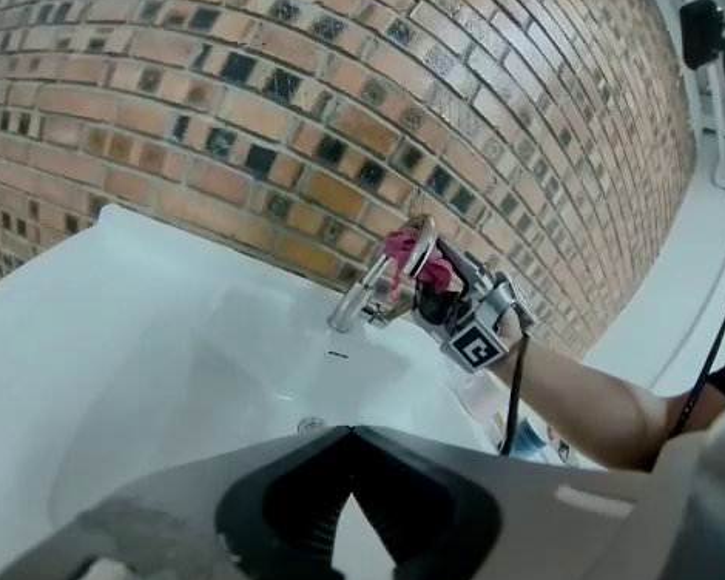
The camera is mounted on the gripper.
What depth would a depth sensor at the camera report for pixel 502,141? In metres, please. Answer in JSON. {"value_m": 0.394}
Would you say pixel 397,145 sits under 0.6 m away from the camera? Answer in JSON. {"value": true}
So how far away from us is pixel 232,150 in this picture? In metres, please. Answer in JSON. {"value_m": 0.315}
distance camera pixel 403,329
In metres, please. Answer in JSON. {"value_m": 0.552}
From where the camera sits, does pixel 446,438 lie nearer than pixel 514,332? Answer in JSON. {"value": false}
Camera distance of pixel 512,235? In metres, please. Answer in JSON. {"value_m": 0.507}
